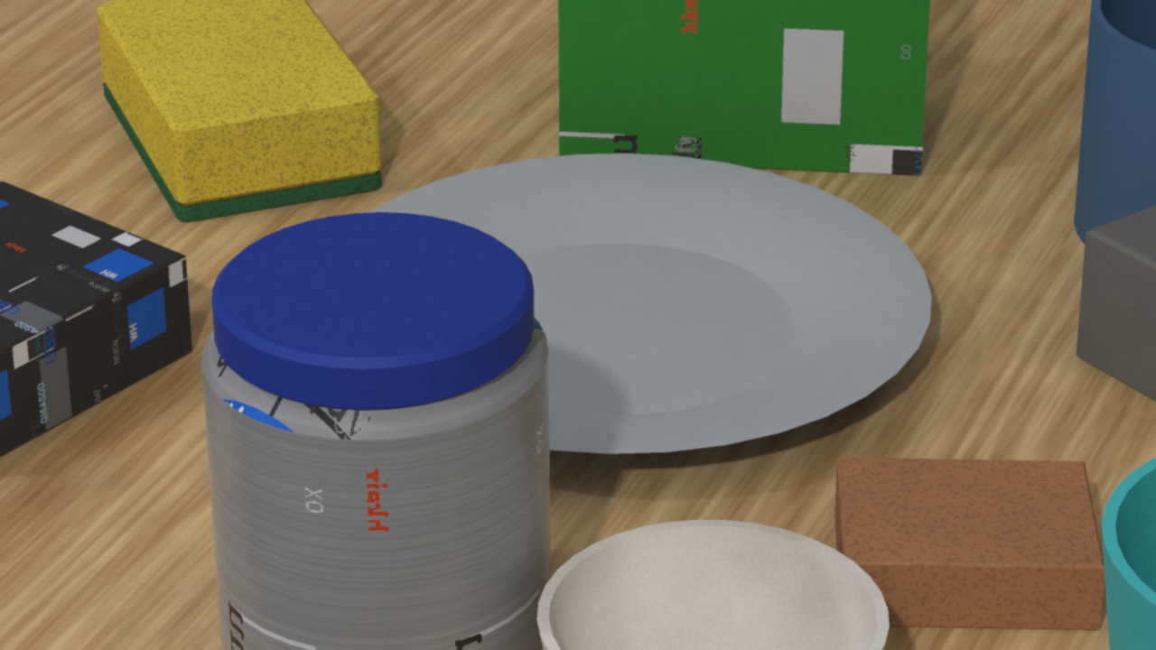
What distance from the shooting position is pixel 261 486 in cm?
81.7

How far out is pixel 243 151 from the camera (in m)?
1.090

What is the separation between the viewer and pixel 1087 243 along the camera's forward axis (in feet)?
3.259

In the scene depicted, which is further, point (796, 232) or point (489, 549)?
point (796, 232)

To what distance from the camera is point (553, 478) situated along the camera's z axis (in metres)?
0.954

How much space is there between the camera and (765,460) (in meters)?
0.962

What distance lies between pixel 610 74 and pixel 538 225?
0.071 metres

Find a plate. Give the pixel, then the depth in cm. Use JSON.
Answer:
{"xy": [693, 294], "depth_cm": 104.3}

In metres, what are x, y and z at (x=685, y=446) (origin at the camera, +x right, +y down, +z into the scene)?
(0.031, 0.035, 0.938)

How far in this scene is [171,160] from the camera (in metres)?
1.089

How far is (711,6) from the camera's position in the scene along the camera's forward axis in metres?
1.102

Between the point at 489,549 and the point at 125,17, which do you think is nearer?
the point at 489,549

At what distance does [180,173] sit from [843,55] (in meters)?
0.226

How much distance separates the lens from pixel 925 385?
100.0 cm

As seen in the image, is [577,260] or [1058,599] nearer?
[1058,599]

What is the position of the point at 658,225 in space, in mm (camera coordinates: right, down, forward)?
(27, -33, 1078)

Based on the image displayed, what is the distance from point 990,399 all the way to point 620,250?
0.143m

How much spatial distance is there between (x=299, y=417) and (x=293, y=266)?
0.162ft

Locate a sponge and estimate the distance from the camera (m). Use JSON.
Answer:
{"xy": [238, 103], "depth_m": 1.093}
